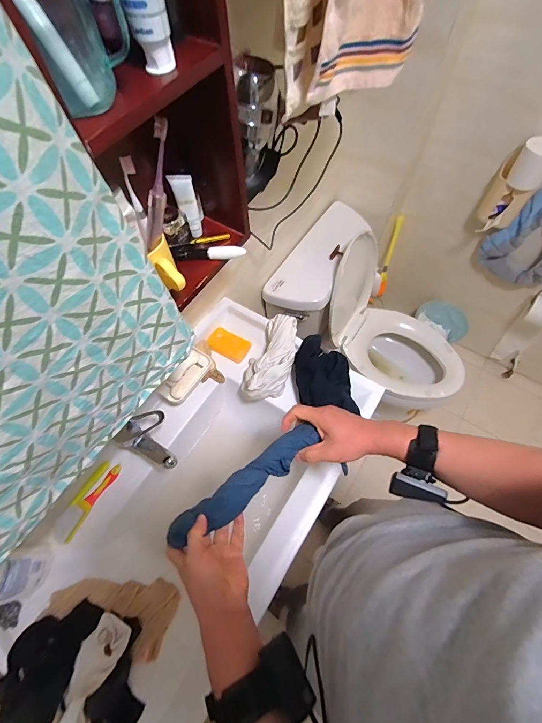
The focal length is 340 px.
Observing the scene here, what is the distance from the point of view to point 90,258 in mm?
306

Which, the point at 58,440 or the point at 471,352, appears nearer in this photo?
the point at 58,440

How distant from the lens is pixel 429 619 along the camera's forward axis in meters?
0.29

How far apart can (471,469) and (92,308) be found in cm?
48.6

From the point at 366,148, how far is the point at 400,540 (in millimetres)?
1100

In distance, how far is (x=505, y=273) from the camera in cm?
127.4

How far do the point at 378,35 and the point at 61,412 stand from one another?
61.7 cm

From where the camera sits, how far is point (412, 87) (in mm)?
997

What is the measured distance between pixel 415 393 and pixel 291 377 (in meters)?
0.67

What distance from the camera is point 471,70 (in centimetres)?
88.7

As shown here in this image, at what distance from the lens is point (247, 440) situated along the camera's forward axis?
86.3cm

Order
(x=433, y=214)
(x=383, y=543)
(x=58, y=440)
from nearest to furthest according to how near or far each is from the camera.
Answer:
(x=58, y=440), (x=383, y=543), (x=433, y=214)

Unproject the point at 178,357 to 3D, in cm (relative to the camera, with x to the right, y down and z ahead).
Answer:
(-13.8, -0.6, 50.5)

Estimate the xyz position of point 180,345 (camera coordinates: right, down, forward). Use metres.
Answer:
(-0.133, -0.023, 0.497)

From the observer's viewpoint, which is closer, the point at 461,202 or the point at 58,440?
the point at 58,440

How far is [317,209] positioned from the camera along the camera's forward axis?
1.18 metres

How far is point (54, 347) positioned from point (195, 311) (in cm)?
58.7

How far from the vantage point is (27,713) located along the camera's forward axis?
0.52 metres

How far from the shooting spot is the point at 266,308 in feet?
3.81

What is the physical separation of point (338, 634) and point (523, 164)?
47.76 inches

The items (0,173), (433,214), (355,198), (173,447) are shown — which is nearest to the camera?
(0,173)

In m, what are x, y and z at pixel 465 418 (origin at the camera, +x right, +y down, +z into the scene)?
(0.913, 0.266, 1.588)

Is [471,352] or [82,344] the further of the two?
[471,352]
